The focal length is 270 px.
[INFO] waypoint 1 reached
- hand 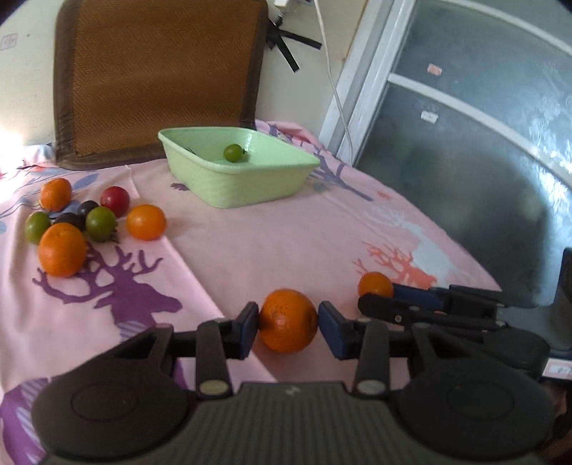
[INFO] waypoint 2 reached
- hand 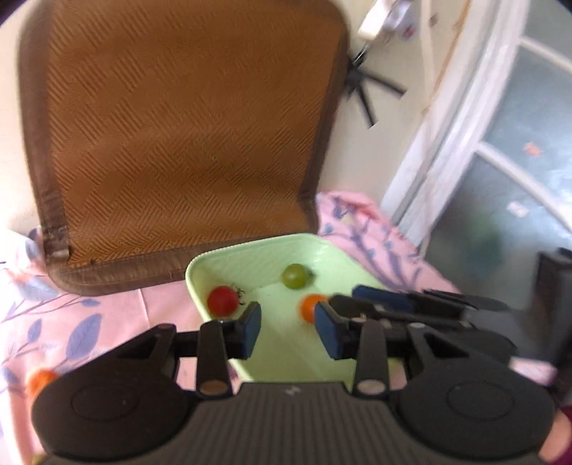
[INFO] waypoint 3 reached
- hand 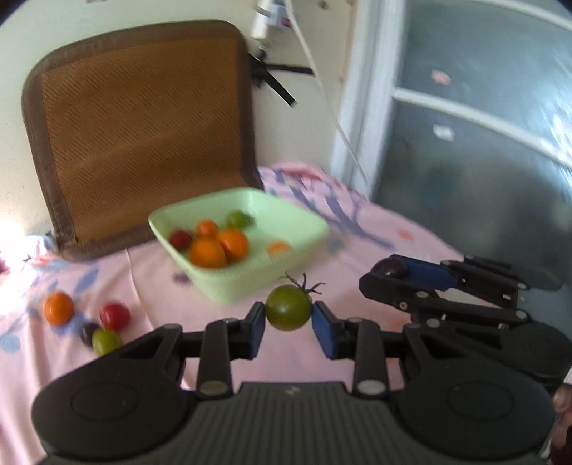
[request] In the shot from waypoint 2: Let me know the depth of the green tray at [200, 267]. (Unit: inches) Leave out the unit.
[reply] 8.5
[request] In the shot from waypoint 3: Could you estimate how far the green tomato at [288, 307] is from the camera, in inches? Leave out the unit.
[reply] 5.5
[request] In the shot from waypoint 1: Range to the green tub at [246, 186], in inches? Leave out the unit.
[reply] 10.3
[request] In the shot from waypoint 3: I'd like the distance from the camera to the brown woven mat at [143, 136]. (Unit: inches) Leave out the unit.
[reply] 13.2
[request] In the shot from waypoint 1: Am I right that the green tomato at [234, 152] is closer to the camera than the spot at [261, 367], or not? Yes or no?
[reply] no
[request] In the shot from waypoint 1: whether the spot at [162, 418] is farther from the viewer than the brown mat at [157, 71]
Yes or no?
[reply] no
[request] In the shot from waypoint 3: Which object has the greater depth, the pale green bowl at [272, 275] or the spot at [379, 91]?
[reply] spot at [379, 91]
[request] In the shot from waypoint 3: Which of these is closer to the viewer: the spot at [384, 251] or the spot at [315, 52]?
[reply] spot at [384, 251]
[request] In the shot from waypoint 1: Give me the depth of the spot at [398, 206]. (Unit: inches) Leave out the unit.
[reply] 17.6
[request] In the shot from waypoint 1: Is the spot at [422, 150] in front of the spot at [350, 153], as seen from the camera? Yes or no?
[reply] yes
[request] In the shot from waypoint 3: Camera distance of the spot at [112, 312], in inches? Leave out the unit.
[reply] 7.6
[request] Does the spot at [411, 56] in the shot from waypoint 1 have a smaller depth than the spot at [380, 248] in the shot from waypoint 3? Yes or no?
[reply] no
